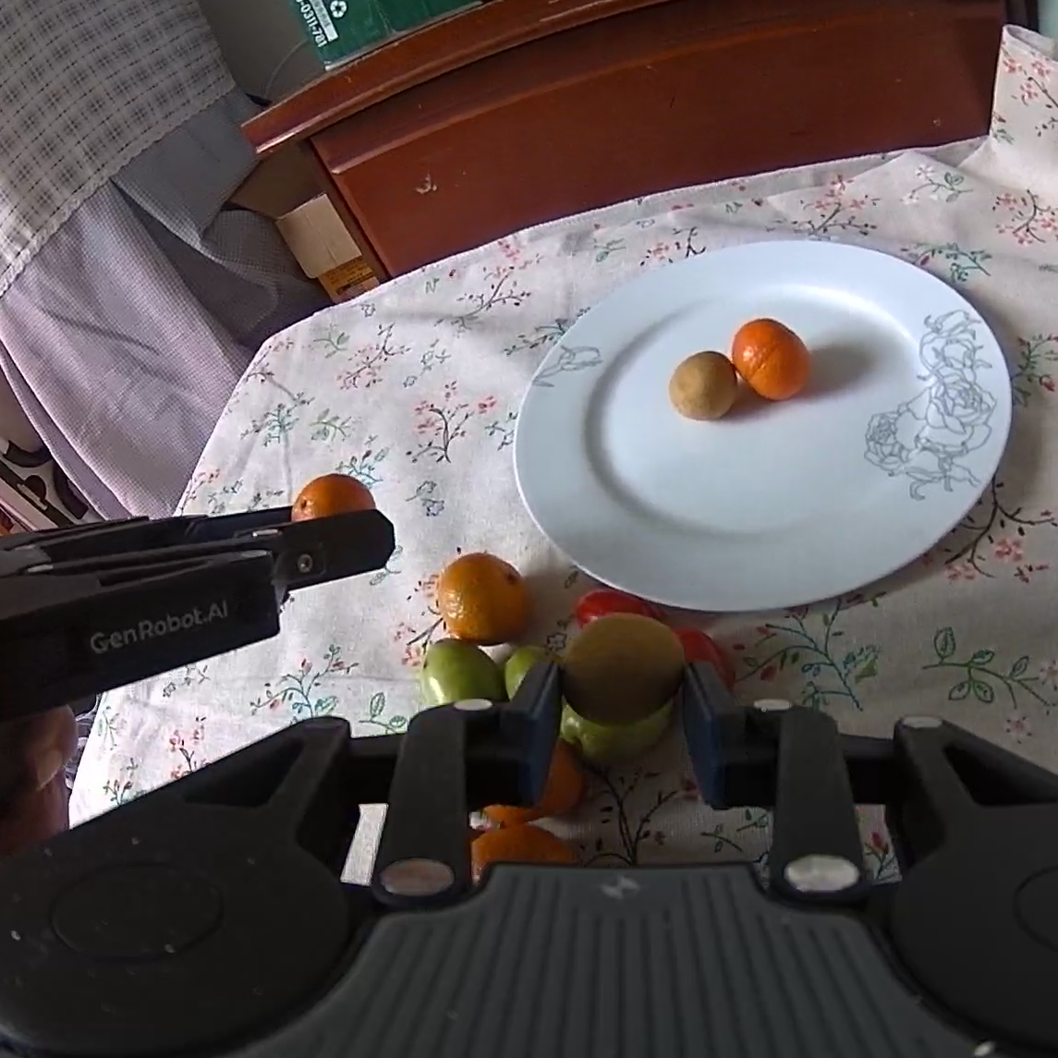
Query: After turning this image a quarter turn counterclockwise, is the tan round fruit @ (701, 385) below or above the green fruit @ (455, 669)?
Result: Above.
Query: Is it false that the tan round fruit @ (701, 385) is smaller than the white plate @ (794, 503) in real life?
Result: No.
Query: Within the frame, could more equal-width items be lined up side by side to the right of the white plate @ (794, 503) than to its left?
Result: No.
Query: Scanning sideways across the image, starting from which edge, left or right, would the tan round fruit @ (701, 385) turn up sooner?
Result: Right.
